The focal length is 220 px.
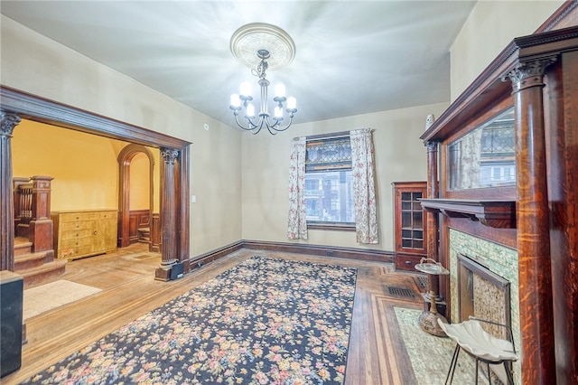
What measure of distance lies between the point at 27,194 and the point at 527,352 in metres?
6.52

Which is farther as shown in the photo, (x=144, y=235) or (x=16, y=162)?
(x=144, y=235)

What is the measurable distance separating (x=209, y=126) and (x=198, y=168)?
901mm

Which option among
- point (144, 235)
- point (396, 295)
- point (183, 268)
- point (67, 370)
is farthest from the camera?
point (144, 235)

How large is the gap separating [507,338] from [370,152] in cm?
334

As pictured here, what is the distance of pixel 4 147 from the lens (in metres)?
1.95

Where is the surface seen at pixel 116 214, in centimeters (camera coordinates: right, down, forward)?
(-410, 53, 534)

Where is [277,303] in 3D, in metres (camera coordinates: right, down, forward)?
(-0.13, 1.32, 2.68)

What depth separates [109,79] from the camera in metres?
2.72

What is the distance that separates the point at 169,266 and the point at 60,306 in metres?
1.19

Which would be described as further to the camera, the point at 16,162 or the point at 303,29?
the point at 16,162

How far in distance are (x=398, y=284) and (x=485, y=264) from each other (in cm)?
182

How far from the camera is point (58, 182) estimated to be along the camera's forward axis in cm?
492

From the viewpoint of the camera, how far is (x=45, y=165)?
470 cm

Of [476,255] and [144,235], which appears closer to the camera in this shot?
[476,255]

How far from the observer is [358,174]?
4359 mm

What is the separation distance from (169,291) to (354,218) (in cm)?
340

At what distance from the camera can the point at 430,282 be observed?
2.26 m

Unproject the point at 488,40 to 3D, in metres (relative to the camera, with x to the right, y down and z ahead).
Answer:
(1.48, -1.13, 1.66)

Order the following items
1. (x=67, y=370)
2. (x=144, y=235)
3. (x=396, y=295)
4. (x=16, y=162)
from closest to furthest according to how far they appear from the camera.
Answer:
(x=67, y=370), (x=396, y=295), (x=16, y=162), (x=144, y=235)

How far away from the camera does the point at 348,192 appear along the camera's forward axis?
4.64 metres

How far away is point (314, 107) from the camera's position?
3.98m

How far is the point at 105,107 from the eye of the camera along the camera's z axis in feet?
8.76
